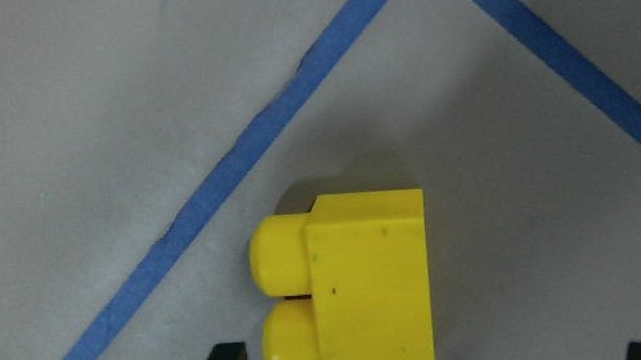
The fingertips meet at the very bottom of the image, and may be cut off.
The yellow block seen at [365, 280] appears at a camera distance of seven inches.
